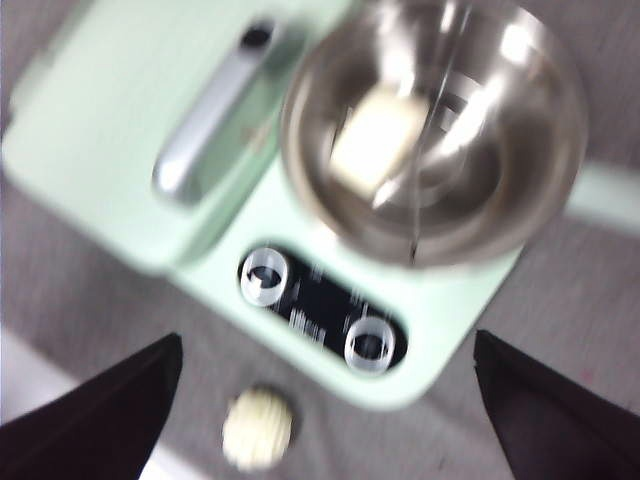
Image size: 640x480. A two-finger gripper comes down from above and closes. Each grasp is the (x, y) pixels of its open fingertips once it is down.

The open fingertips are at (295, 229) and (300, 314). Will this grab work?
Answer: No

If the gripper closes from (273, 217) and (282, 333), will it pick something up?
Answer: Yes

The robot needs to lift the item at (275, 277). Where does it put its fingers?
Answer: [[267, 233], [276, 317]]

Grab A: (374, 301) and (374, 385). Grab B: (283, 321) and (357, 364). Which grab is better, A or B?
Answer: A

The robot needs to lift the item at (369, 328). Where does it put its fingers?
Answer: [[331, 339], [409, 346]]

